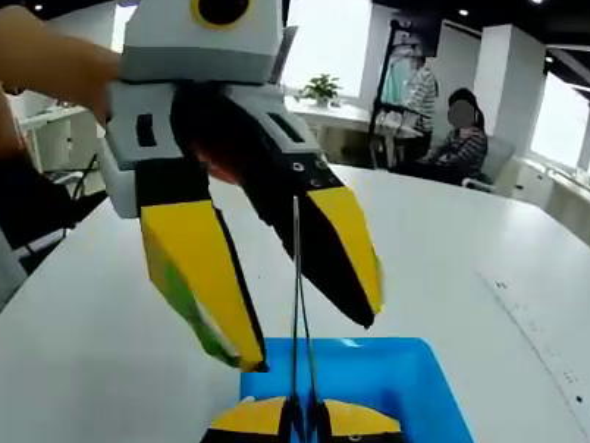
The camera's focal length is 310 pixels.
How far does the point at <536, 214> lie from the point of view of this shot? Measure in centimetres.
~73.8 centimetres

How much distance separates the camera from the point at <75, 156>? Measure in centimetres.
~273.7 centimetres

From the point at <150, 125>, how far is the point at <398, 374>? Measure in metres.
~0.207 metres

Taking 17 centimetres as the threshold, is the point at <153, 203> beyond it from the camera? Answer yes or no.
No

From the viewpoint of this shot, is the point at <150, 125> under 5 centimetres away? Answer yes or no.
No

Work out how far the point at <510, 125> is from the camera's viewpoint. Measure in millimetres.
~3235 millimetres

